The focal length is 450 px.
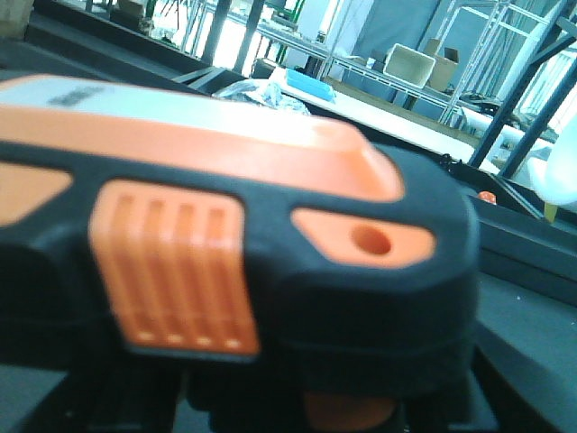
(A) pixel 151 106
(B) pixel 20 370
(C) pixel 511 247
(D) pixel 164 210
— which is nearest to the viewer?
(D) pixel 164 210

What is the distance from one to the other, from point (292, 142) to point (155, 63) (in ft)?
5.034

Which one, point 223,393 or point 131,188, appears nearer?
point 131,188

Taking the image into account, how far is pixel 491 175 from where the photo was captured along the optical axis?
1738 mm

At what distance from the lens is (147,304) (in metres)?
0.061

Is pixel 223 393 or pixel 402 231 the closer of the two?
pixel 402 231

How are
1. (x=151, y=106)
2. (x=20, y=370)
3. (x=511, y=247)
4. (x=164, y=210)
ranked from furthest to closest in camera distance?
1. (x=511, y=247)
2. (x=20, y=370)
3. (x=151, y=106)
4. (x=164, y=210)

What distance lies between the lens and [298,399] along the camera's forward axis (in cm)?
8.7

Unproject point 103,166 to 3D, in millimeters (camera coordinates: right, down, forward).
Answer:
(-26, -5, 64)

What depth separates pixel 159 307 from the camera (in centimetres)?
6.1

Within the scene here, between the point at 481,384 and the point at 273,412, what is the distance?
0.040m

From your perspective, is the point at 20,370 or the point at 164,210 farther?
the point at 20,370

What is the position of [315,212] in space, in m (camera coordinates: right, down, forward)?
(0.004, 0.001, 0.063)

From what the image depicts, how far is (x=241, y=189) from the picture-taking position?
6.3 centimetres

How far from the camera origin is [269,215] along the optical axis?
0.061 m

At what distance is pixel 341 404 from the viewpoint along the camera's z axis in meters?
0.080

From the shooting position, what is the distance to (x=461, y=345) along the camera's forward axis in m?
0.063

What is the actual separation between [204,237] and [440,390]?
5.2 centimetres

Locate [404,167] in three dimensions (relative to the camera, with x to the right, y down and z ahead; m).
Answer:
(0.020, -0.006, 0.076)

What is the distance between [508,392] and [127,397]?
0.068 meters

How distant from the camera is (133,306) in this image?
0.200 feet

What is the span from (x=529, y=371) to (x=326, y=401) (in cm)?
3.7
